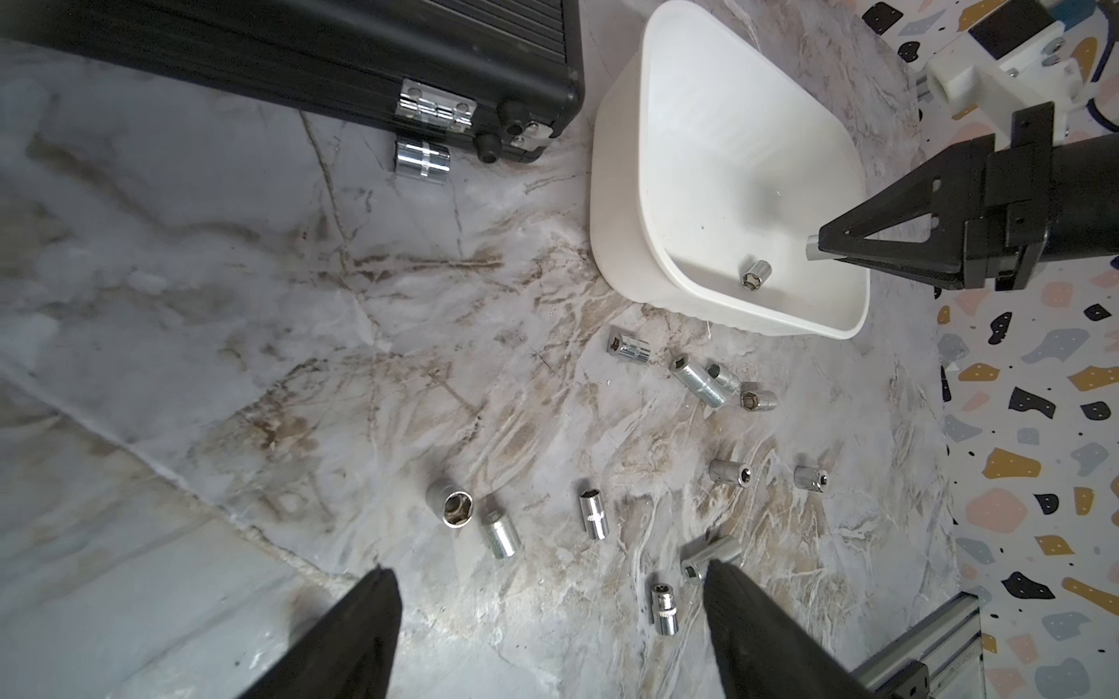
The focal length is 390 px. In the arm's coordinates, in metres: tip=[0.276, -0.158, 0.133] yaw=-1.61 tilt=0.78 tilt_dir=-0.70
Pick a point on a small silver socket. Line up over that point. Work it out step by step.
Small silver socket: at (623, 345)
Where the gripper would land: (443, 507)
Error right in the image: about 0.116 m
Error up in the image: about 0.079 m
Image right, in the arm's axes = (cos(yaw), sin(yaw)) = (cos(-1.61), sin(-1.61)) = (-0.039, -0.999)
Image up, in the arm's axes = (-sin(yaw), cos(yaw)) = (0.999, -0.039)
Move = error right * image right + error up * image up = 0.116 * (-0.039, -0.999) + 0.079 * (0.999, -0.039) = (0.074, -0.119) m
Goal = tip + move = (0.276, -0.158) + (0.074, -0.119) = (0.350, -0.277) m
Distance to move = sqrt(0.074^2 + (-0.119)^2) = 0.140 m
Already lined up (within 0.02 m)? 0.140 >= 0.02, so no
